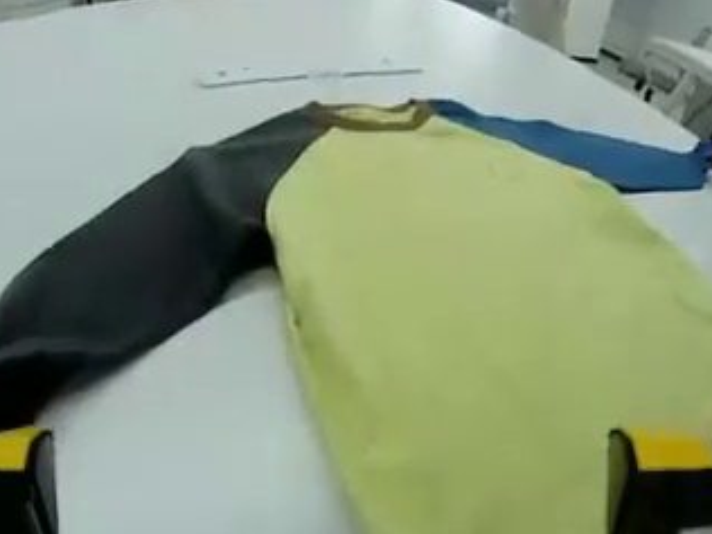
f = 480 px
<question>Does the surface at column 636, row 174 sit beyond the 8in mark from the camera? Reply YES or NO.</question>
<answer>YES.</answer>
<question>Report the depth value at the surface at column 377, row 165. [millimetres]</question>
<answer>392mm.</answer>
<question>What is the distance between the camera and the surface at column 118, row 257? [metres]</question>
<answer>0.269m.</answer>
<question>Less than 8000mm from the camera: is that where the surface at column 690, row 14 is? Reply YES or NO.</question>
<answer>YES.</answer>
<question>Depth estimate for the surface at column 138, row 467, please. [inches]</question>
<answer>7.3in.</answer>
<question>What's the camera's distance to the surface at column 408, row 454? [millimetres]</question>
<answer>208mm.</answer>
